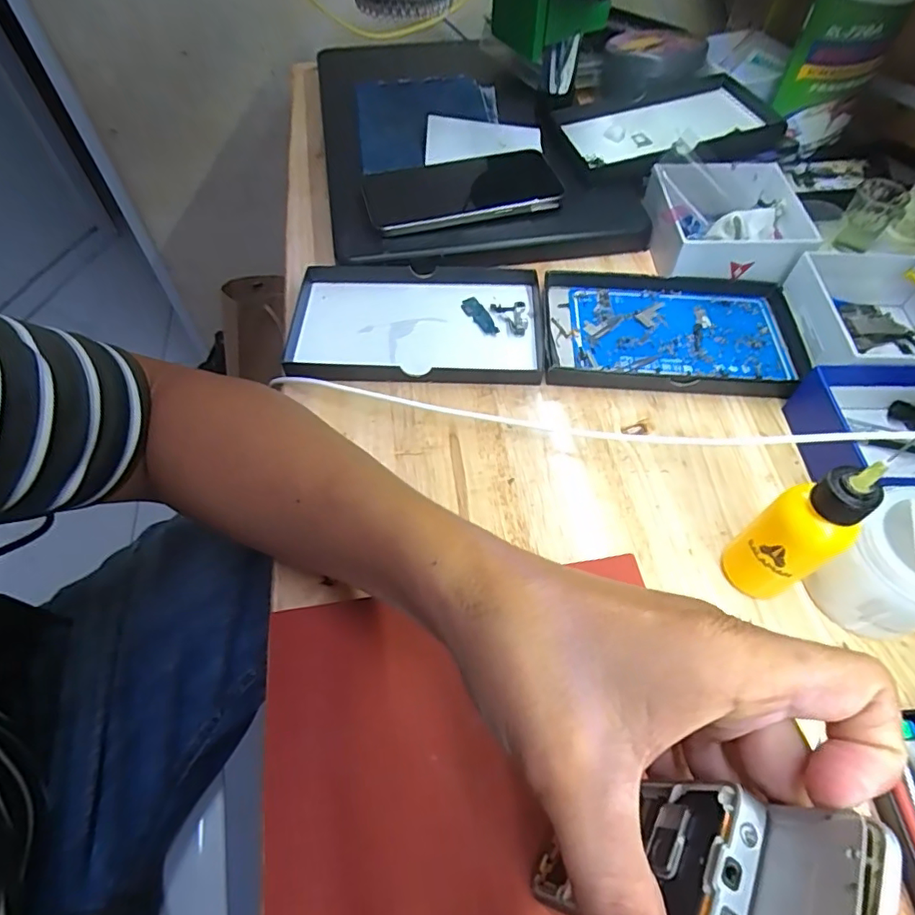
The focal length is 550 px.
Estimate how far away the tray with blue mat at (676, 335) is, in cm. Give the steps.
Edges: (544, 328), (802, 343)
Physical size ≈ 18.5 cm
Size in pixels = √((802 - 544)² + (343 - 328)²) = 258 px
Depth = focal length × physical size / size in pixels = 550 × 18.5 / 258 = 39.4 cm
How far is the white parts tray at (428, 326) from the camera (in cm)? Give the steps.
Edges: (288, 330), (543, 335)
Physical size ≈ 18.5 cm
Size in pixels = √((543 - 288)² + (335 - 330)²) = 255 px
Depth = focal length × physical size / size in pixels = 550 × 18.5 / 255 = 39.9 cm
